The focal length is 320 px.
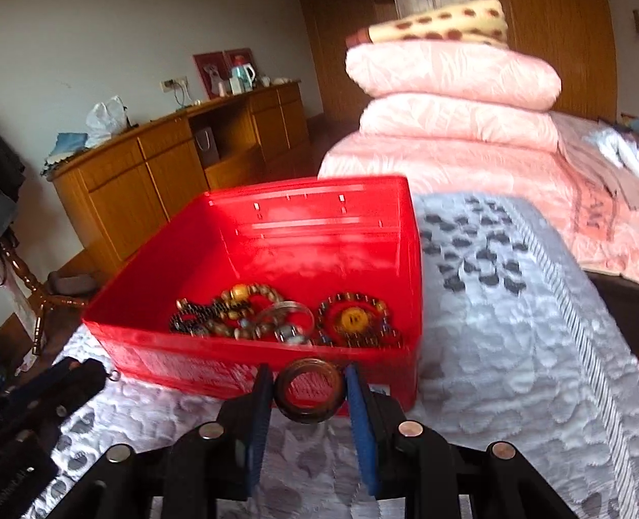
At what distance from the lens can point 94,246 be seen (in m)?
1.426

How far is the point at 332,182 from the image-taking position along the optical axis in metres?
0.328

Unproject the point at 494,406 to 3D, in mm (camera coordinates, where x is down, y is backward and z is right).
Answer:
(87, -157, 110)

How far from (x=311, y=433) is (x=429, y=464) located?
0.409ft

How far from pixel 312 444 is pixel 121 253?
160.4cm

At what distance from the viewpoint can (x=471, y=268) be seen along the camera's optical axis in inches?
10.66

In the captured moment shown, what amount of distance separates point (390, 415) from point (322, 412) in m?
0.036

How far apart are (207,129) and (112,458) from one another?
6.989ft

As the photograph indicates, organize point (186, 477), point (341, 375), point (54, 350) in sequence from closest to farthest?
1. point (186, 477)
2. point (341, 375)
3. point (54, 350)

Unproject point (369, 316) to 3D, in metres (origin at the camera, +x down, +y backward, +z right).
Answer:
(0.042, -0.232, 0.038)

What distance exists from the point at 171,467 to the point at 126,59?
8.022 feet

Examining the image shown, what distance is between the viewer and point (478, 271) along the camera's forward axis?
10.44 inches

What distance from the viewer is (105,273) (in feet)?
5.043

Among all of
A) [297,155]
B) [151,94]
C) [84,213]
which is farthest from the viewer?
[297,155]

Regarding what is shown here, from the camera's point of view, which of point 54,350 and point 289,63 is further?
point 289,63

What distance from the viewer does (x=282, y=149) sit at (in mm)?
2555

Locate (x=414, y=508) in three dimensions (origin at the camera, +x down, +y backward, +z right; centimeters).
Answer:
(5.1, -4.8, 2.1)

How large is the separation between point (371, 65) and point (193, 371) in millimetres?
931

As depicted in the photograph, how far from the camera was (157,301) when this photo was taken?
0.279 metres

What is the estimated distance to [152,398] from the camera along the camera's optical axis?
200 mm

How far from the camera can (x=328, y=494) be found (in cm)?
13.3

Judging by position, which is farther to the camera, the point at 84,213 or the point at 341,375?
the point at 84,213

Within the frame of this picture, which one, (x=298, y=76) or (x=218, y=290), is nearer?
(x=218, y=290)
